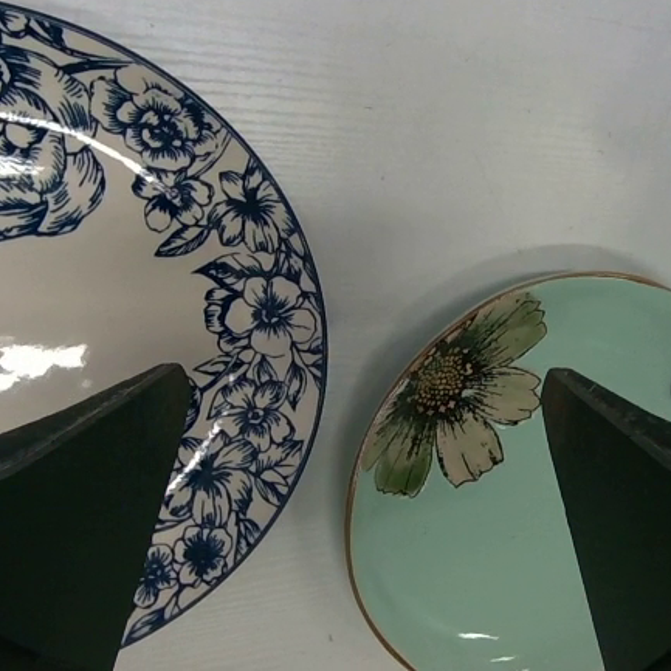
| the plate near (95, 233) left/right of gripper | Left |
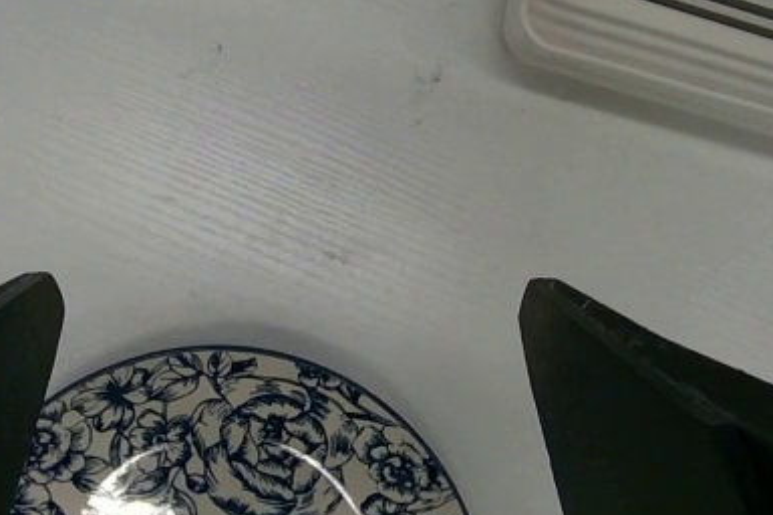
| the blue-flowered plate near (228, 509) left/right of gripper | Left |
